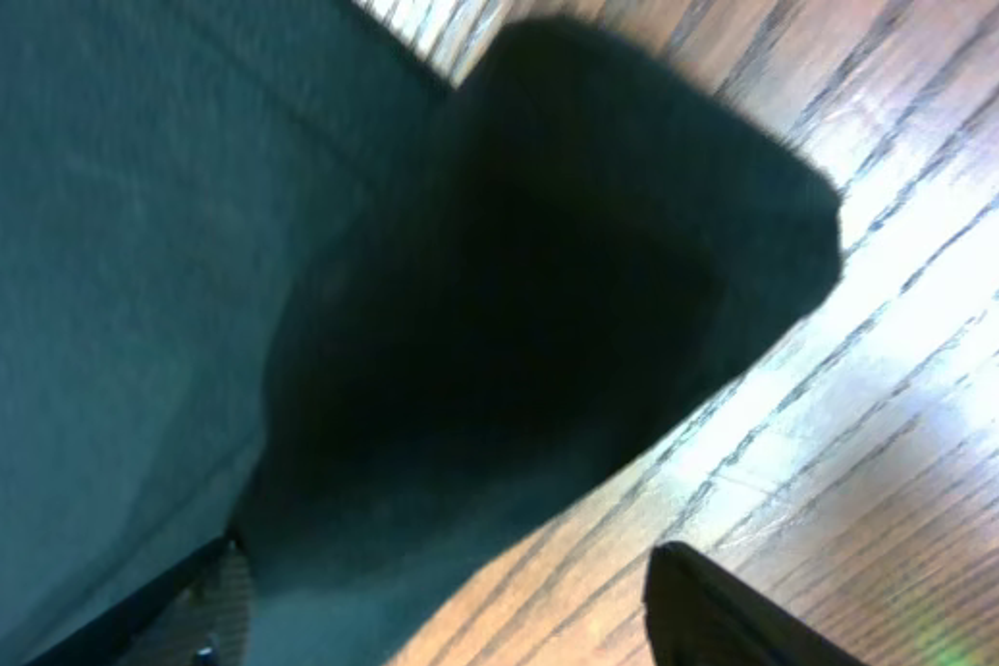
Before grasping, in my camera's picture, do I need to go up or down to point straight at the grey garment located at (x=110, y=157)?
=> up
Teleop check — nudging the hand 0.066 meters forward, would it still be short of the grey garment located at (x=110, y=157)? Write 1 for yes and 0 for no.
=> 0
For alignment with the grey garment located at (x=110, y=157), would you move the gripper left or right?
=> left
